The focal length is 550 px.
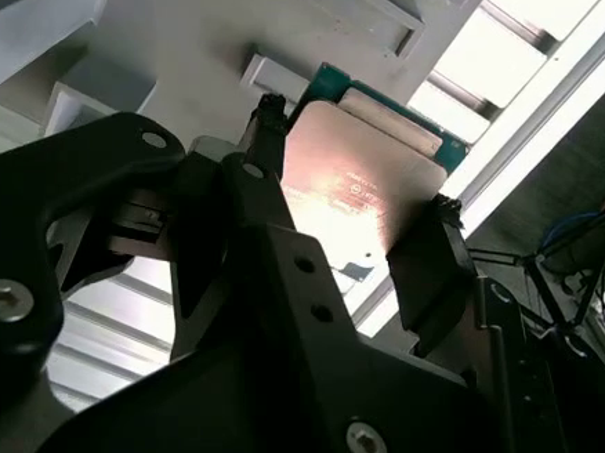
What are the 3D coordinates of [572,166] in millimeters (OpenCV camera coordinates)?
(616, -137, 1236)

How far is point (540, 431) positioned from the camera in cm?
7.9

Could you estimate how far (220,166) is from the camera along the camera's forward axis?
110mm

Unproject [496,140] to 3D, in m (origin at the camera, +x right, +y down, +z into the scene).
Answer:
(0.100, -0.044, 0.279)

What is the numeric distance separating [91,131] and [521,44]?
0.217m

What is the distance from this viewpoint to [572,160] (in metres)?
1.229

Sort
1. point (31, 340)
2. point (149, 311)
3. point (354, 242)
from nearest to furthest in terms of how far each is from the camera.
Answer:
point (31, 340), point (354, 242), point (149, 311)

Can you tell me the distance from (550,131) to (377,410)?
0.248 m

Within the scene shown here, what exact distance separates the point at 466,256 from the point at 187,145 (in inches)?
7.12

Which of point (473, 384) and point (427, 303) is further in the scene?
point (427, 303)

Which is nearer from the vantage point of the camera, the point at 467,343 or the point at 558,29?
the point at 467,343

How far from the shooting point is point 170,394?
6.7 cm

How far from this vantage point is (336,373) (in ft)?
0.228

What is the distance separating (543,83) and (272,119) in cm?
18.2

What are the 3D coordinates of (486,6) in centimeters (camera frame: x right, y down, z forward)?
(8.3, -9.9, 24.2)

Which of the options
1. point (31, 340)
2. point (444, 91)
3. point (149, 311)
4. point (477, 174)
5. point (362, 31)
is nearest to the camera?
point (31, 340)

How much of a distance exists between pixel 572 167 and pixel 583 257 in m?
0.242

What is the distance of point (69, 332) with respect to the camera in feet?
1.190

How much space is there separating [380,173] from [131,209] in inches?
2.54

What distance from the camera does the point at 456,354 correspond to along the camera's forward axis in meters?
0.106

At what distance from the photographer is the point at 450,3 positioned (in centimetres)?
23.3

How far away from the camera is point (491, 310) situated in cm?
10.8

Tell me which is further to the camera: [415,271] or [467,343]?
[415,271]
